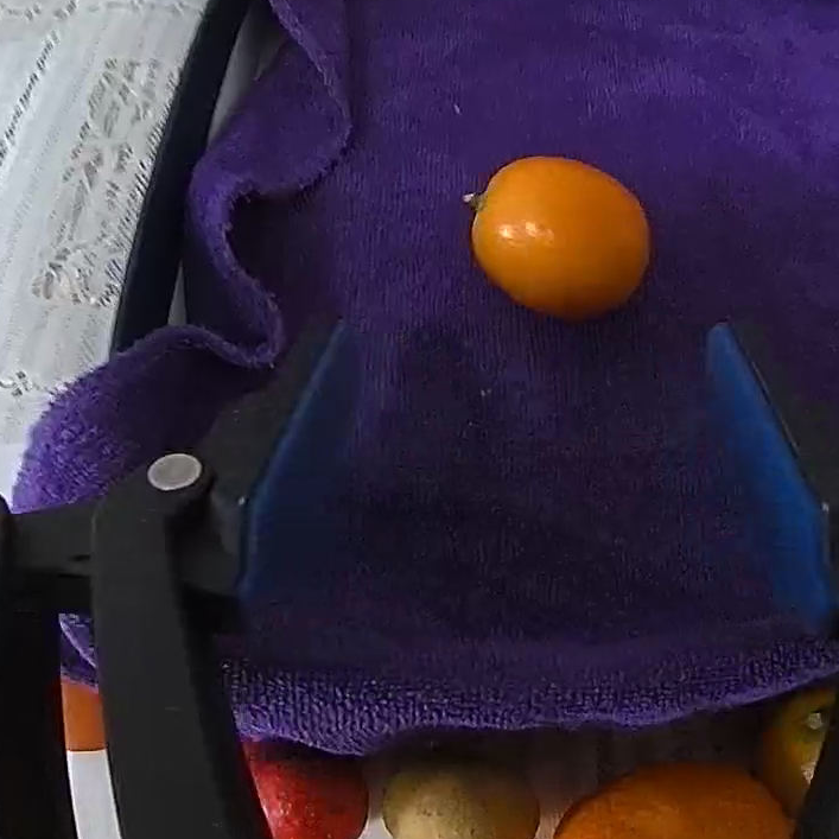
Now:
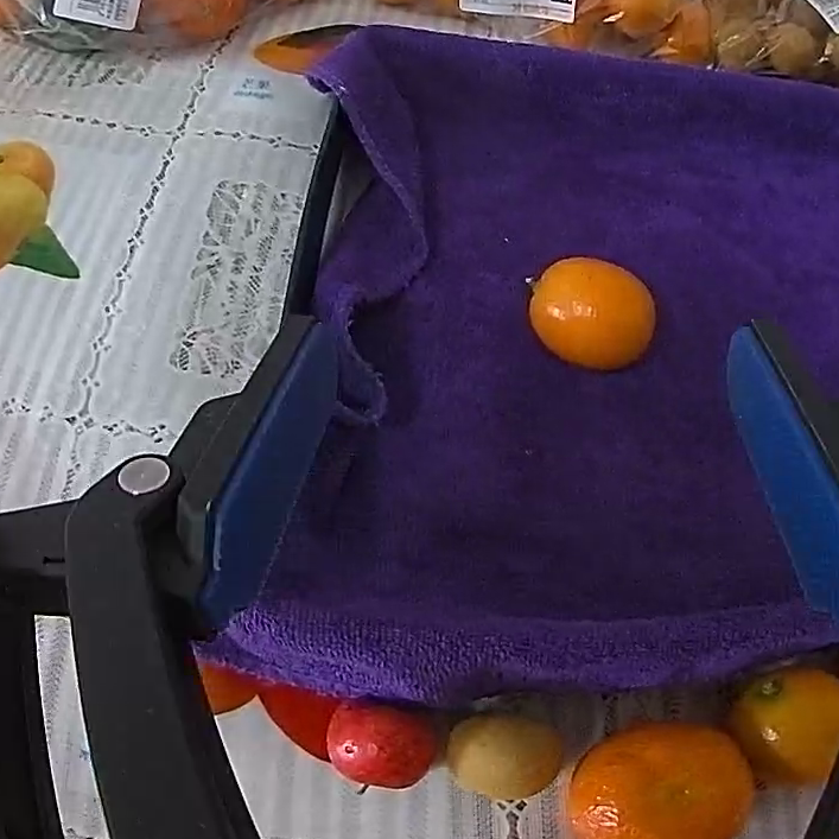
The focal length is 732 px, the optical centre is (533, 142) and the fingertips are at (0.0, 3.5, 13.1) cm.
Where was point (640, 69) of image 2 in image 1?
out of view
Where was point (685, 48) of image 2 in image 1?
out of view
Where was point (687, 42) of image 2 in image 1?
out of view
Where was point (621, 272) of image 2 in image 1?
[596, 171]
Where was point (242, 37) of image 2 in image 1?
out of view
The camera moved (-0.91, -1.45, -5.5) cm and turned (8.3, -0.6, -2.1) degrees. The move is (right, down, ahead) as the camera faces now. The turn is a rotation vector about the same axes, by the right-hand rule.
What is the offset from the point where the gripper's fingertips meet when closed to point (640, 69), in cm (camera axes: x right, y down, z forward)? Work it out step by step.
In image 1: out of view, so can't triangulate
Depth by eye ~ 27.7 cm
Right of the camera = (x - centre x) * depth / focal length = (640 - 533) * 27.7 / 732 = 4.0 cm
Down from the camera = (y - centre y) * depth / focal length = (69 - 142) * 27.7 / 732 = -2.8 cm
From the fingertips = (right, down, depth) - fingertips = (4.0, -2.8, 27.7) - (0.0, 3.5, 13.1) = (4.0, -6.3, 14.6) cm
Would closing now pinch that exact spot? no
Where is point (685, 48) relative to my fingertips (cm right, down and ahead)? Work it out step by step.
In image 1: out of view, so can't triangulate
Depth by eye ~ 33.2 cm
Right of the camera ~ 7.1 cm
Down from the camera ~ -4.4 cm
From the fingertips = (right, down, depth) - fingertips = (7.1, -4.4, 33.2) - (0.0, 3.5, 13.1) = (7.1, -7.9, 20.1) cm
Would closing now pinch that exact spot? no
